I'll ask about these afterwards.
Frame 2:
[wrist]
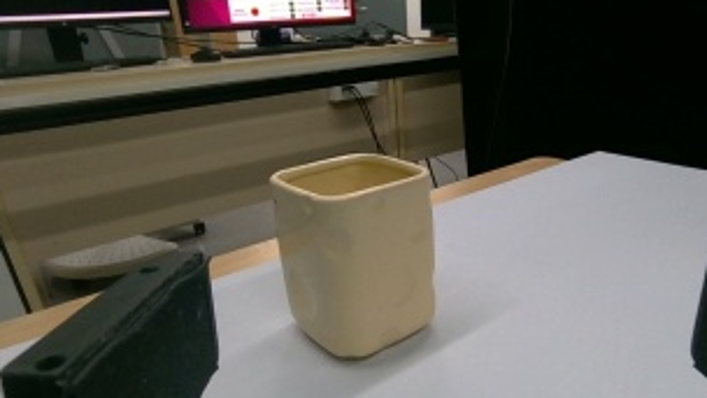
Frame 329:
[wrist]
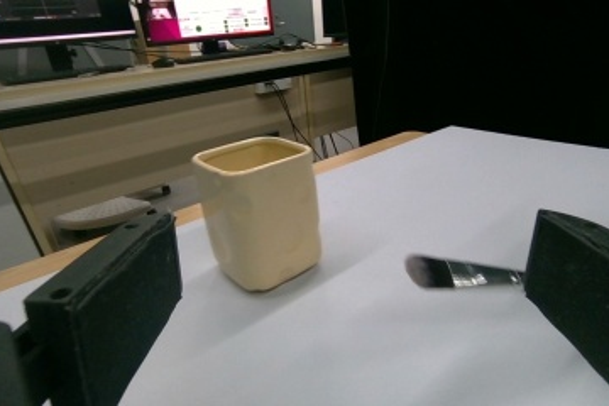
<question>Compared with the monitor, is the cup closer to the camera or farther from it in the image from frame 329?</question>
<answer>closer</answer>
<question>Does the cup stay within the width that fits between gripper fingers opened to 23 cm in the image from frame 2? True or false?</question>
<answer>true</answer>
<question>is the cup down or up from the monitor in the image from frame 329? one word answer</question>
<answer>down</answer>
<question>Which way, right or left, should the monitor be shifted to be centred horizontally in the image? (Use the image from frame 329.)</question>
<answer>right</answer>
